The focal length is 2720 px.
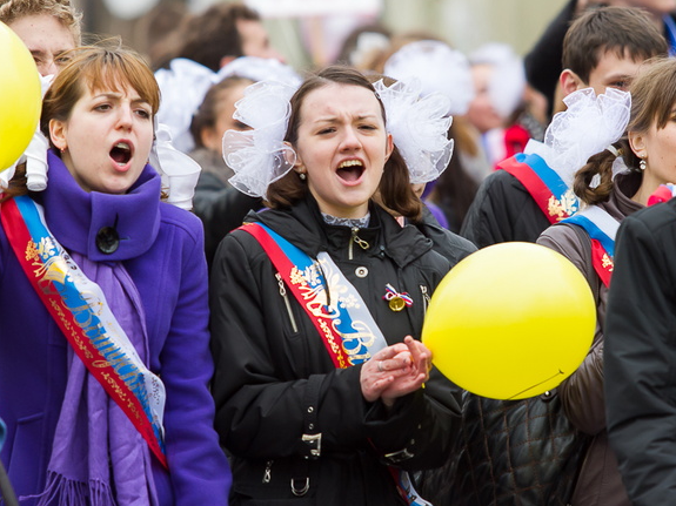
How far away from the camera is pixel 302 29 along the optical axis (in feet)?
92.8

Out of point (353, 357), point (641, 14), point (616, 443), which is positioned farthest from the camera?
point (641, 14)

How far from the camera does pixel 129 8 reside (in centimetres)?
3468

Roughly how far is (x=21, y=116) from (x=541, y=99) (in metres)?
11.7

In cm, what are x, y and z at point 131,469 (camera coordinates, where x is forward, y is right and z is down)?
(784, -60, 62)

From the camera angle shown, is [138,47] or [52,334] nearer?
[52,334]

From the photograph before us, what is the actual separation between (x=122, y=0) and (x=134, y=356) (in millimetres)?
26698

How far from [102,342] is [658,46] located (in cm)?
401

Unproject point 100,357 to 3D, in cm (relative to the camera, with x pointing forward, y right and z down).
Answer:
(784, -68, 30)

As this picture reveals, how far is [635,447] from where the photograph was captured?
6939 mm

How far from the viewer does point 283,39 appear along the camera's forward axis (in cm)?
4439

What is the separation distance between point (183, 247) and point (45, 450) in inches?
34.9

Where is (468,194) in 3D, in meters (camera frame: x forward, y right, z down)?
(14.45, 0.69, -0.31)

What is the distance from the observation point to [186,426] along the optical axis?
8115 mm

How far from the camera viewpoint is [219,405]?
8356mm

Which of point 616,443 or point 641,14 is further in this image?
point 641,14

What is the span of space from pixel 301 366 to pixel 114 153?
89 cm

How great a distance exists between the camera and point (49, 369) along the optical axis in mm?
7970

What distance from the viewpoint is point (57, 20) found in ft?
32.7

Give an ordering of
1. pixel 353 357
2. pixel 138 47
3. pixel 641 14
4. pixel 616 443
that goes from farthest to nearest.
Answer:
pixel 138 47 > pixel 641 14 > pixel 353 357 > pixel 616 443

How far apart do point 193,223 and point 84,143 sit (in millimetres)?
502

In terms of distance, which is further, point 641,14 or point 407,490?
point 641,14

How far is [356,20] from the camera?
2739 centimetres
